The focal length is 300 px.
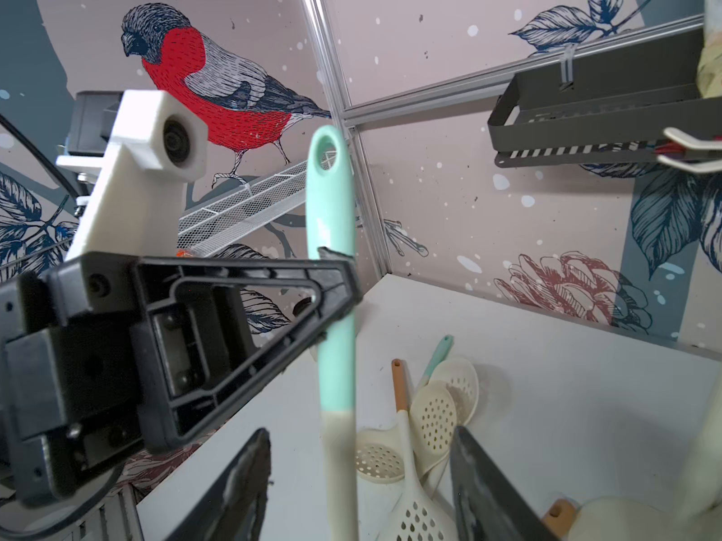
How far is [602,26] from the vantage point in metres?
0.409

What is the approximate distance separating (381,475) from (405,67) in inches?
26.19

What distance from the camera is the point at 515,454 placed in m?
0.430

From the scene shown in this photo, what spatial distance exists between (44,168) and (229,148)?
0.269 metres

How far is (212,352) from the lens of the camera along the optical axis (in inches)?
4.62

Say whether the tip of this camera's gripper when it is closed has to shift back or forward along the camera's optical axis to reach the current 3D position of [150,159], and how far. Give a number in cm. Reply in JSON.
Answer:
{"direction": "forward", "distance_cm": 3.5}

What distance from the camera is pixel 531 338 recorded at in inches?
22.72

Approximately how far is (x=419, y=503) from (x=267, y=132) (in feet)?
2.151

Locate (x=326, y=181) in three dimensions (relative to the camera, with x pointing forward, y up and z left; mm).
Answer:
(123, 34, 14)

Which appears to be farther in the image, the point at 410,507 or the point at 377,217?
the point at 377,217

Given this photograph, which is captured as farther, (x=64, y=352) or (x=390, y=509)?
(x=390, y=509)

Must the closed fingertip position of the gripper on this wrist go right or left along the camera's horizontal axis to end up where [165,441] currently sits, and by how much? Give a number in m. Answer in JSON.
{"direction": "left", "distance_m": 0.067}

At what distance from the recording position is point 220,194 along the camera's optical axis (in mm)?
596

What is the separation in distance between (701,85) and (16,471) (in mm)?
516

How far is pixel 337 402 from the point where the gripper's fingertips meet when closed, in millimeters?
26

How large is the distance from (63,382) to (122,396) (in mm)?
17

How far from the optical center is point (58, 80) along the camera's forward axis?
1.375 feet

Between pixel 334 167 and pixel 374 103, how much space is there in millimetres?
606

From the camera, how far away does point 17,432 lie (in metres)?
0.087

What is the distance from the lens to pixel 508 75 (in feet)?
1.486

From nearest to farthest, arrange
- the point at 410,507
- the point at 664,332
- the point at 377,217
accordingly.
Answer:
the point at 410,507
the point at 664,332
the point at 377,217

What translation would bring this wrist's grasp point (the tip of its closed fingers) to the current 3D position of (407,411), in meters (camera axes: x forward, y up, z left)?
(0.403, -0.165, -0.076)

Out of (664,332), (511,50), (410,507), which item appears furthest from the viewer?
(664,332)

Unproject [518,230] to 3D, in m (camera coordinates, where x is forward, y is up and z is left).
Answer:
(0.628, 0.078, -0.322)

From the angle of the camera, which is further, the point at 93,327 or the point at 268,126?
the point at 268,126

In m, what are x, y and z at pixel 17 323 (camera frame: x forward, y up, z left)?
(0.089, -0.015, 0.102)

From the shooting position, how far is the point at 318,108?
2.310 ft
